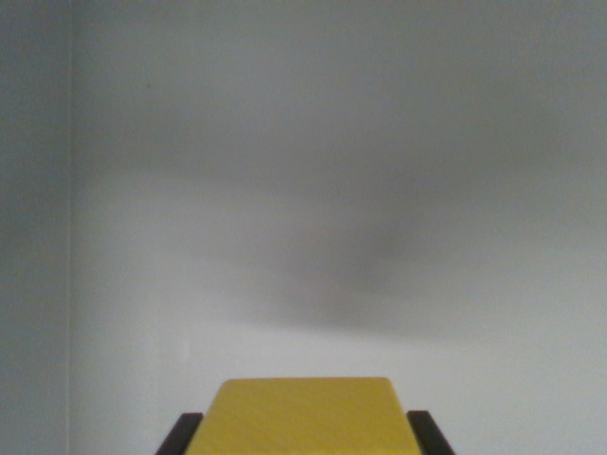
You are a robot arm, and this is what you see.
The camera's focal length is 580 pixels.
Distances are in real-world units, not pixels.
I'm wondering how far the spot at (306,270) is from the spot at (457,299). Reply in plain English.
58 mm or so.
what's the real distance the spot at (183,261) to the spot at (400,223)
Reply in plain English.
Somewhere around 83 mm.
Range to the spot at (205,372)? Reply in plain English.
The spot at (205,372) sits about 222 mm away.
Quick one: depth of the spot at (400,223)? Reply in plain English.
Approximately 217 mm.
